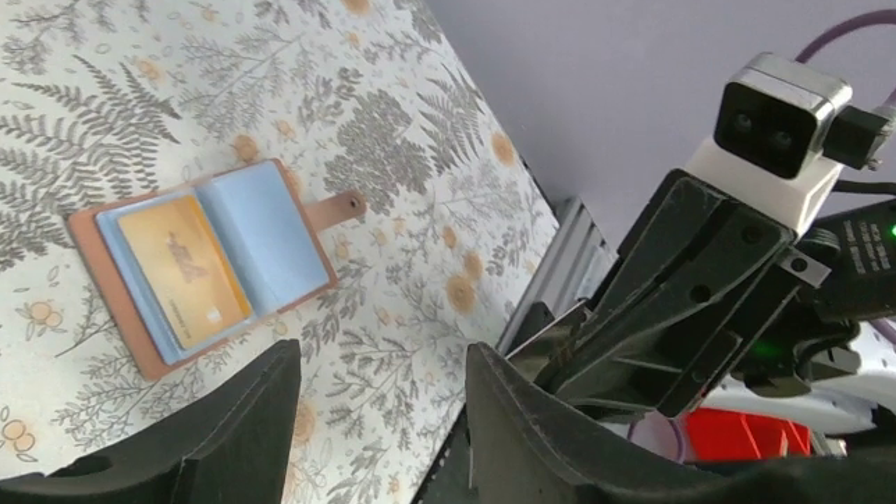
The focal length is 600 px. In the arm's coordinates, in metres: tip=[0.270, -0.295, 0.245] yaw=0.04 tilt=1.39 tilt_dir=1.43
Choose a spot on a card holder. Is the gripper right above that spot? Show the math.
Card holder: at (203, 263)
Spot straight below the gripper: (71, 455)
Error right in the picture ≈ 0.046 m
Error up in the picture ≈ 0.119 m
Picture right, in the arm's axes = (cos(yaw), sin(yaw)) = (cos(0.04), sin(0.04)) = (0.999, 0.040)
Picture up, in the arm's axes = (-sin(yaw), cos(yaw)) = (-0.040, 0.999)
Move = error right × picture right + error up × picture up = 0.046 × (0.999, 0.040) + 0.119 × (-0.040, 0.999) = (0.041, 0.121) m
Target = tip + move = (0.270, -0.295) + (0.041, 0.121) = (0.311, -0.174) m
Distance to move = √(0.041² + 0.121²) = 0.128 m
Lined up (within 0.02 m)? 0.128 ≥ 0.02, so no
